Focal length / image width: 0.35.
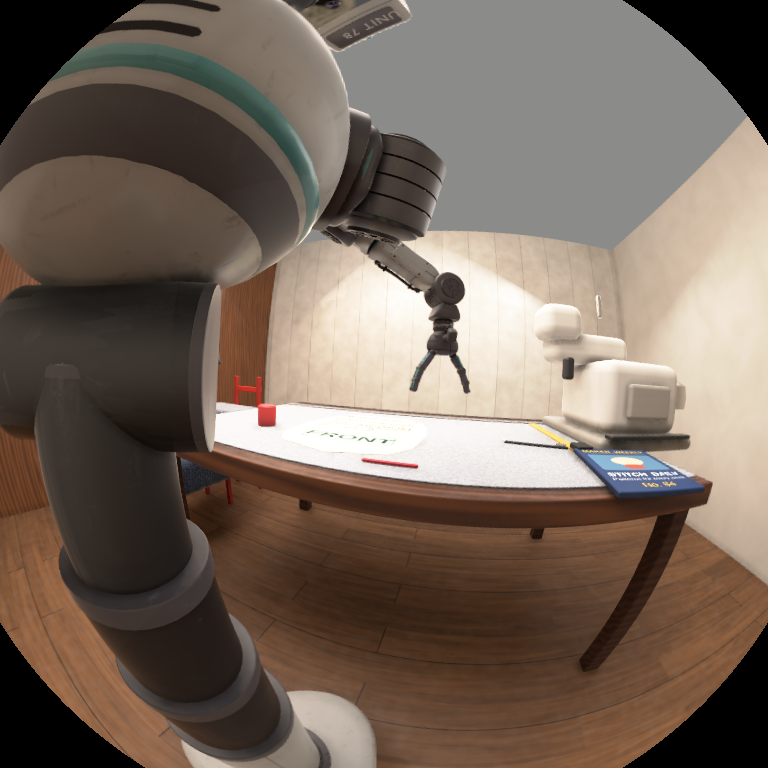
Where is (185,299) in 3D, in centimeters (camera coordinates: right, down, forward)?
(-8.4, -3.6, 9.0)

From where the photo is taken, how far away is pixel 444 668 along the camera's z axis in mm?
536

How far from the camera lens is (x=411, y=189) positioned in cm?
16.7

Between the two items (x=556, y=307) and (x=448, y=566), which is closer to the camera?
(x=556, y=307)

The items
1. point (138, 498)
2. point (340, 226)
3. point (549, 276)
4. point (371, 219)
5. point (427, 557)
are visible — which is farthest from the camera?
point (549, 276)

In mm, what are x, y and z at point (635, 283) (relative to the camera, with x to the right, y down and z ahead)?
(2628, -1050, 1842)

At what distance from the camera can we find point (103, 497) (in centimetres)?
6.4

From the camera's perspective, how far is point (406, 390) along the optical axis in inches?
112.22

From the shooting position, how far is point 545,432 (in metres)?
0.97

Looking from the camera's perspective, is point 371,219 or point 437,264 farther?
point 437,264

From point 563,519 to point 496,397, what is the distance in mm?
2384

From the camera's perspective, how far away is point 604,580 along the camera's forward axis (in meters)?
0.79

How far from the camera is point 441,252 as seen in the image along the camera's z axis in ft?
8.95

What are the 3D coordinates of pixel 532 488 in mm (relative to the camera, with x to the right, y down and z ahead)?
(288, 203, 448)

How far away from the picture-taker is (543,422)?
3.960 ft

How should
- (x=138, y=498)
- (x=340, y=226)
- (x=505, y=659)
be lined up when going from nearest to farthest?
(x=138, y=498) < (x=340, y=226) < (x=505, y=659)

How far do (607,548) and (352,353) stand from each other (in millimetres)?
2916

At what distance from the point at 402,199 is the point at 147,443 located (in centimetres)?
21.9

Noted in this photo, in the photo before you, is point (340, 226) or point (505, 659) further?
point (505, 659)

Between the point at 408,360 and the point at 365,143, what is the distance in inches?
107.39

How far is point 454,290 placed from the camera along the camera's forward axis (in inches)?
17.15

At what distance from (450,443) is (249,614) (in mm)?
1038

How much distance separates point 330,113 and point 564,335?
103.2cm
